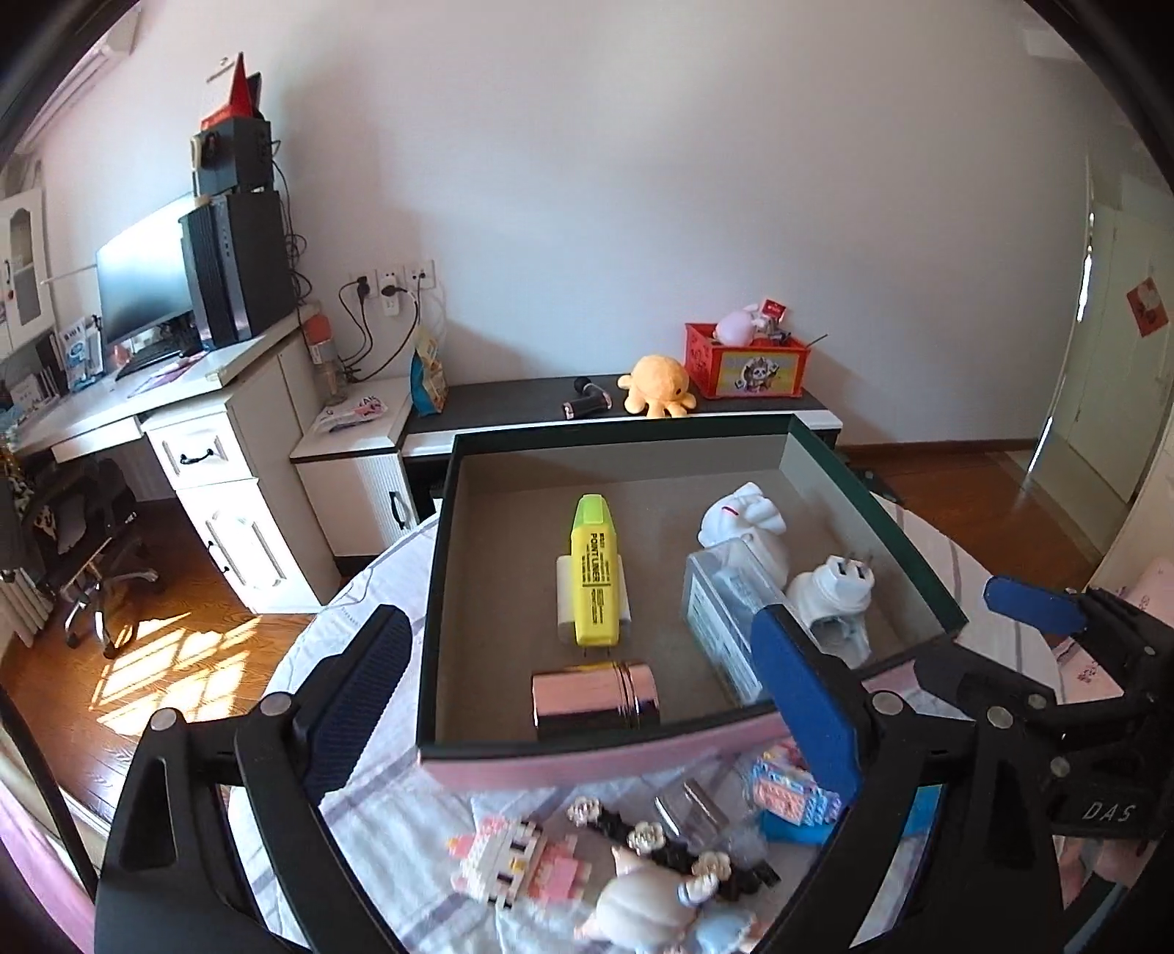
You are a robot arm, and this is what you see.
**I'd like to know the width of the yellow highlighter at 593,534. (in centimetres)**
2.4 centimetres.

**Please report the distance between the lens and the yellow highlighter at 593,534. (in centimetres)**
26.0 centimetres.

